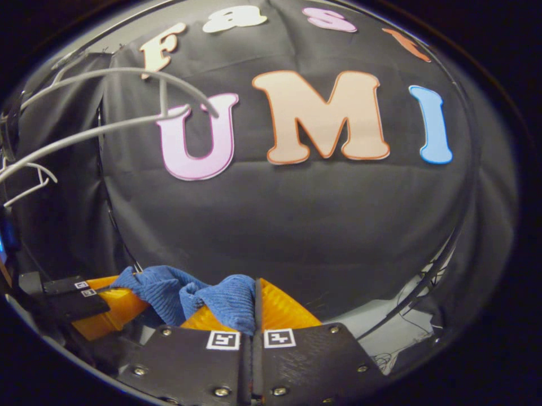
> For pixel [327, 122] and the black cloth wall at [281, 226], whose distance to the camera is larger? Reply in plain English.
Probably the black cloth wall at [281, 226].
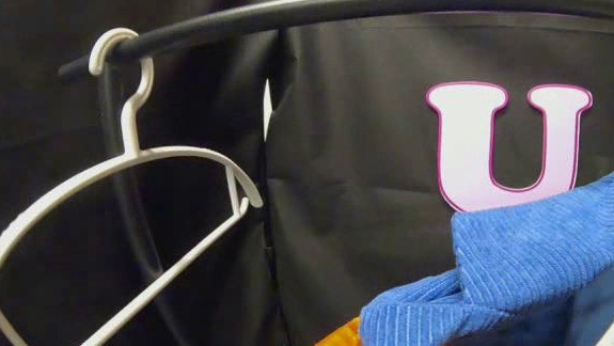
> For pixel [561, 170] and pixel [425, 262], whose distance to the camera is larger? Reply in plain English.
Probably pixel [425, 262].
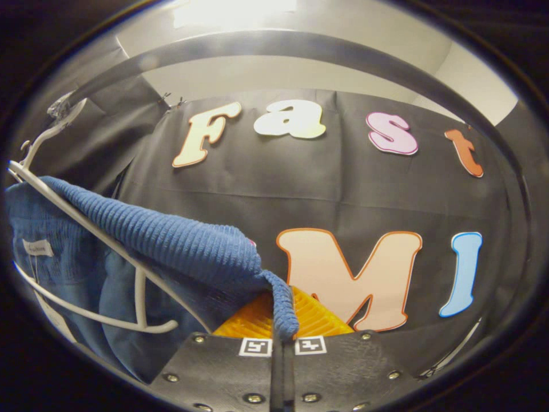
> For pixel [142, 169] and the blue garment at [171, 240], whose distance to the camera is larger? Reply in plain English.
Probably pixel [142, 169].
